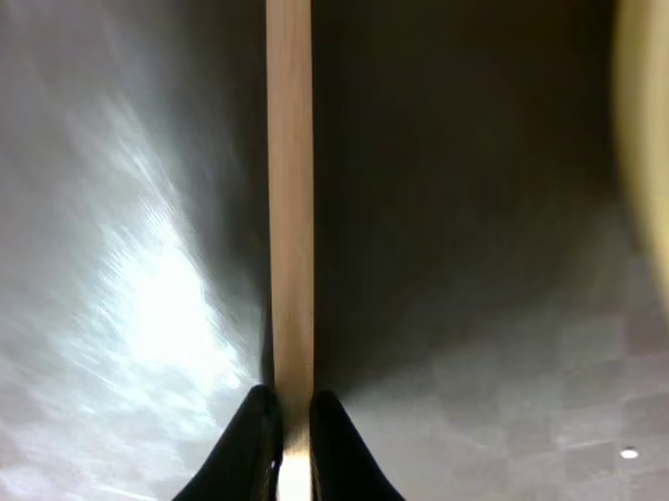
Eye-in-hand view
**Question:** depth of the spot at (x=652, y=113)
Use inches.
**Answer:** about 2.8 inches

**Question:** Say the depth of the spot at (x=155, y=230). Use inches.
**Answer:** about 3.1 inches

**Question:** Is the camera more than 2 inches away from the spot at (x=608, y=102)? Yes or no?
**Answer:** yes

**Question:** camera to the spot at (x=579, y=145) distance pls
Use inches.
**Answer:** about 2.9 inches

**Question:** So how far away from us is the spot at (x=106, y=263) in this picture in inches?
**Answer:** about 3.2 inches

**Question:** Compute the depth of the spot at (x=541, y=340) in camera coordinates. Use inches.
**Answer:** about 3.6 inches

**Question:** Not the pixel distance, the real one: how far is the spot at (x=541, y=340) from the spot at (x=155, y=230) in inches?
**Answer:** about 3.0 inches

